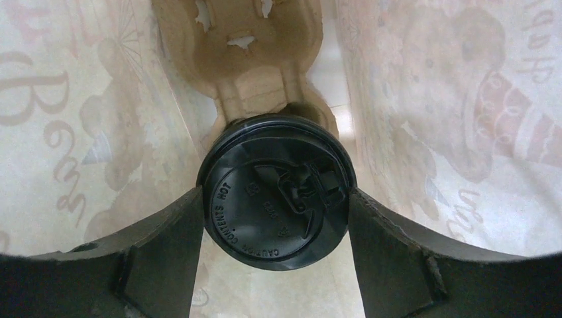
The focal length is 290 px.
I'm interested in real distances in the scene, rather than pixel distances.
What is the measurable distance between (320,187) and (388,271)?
5.5cm

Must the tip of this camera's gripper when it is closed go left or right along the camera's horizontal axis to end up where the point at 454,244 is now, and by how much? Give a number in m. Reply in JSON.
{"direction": "right", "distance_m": 0.049}

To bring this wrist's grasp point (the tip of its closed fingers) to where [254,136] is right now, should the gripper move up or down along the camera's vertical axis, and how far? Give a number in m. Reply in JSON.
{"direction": "up", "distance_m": 0.027}

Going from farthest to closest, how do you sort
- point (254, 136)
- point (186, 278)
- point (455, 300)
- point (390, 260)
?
point (254, 136) > point (186, 278) > point (390, 260) > point (455, 300)

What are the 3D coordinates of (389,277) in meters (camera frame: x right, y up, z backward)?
(0.034, -0.036, -0.088)

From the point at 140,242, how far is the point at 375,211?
0.077 m

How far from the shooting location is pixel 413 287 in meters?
0.072

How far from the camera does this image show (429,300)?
2.55 inches

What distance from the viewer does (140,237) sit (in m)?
0.082

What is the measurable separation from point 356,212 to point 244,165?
0.054m

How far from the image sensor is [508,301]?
0.047 m

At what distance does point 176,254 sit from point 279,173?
5.7 centimetres

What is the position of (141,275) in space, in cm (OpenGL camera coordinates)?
(-3.6, -3.0, -7.4)

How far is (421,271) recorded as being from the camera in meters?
0.068

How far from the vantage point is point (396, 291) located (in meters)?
0.082

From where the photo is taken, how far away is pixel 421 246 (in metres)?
0.073

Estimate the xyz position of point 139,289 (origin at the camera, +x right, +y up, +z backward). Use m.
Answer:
(-0.036, -0.033, -0.073)

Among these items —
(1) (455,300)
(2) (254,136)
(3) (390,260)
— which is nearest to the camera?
(1) (455,300)

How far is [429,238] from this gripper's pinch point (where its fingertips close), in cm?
8.2

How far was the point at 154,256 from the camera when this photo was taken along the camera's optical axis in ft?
0.268

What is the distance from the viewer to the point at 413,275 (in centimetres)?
7.2

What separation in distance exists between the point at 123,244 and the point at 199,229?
51 millimetres

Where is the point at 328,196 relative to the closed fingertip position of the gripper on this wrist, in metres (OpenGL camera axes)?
(0.025, -0.001, 0.011)

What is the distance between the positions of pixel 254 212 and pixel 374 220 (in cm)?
6.2

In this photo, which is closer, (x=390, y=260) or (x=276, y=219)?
(x=390, y=260)

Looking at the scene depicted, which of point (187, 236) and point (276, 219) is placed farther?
point (276, 219)
